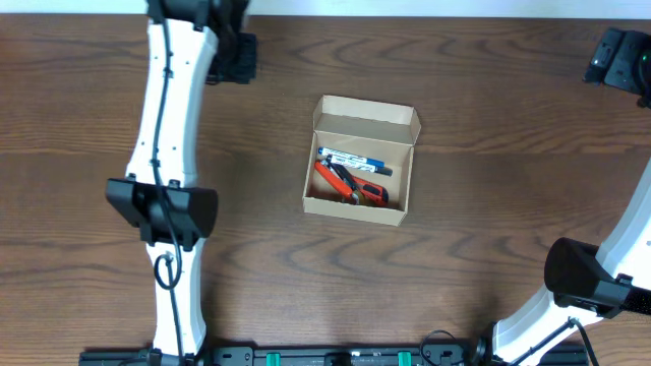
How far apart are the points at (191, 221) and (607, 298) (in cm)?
42.4
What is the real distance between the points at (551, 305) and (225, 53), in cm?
51.6
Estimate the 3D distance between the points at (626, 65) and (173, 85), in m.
0.52
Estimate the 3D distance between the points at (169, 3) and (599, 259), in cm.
51.7
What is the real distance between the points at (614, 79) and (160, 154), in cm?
52.9
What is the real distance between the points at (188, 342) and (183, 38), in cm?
41.4
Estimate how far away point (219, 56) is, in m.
0.62
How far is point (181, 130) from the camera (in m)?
0.50
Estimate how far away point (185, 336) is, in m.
0.65
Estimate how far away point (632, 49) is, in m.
0.54
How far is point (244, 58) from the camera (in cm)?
67.9
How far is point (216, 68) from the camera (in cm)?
66.0
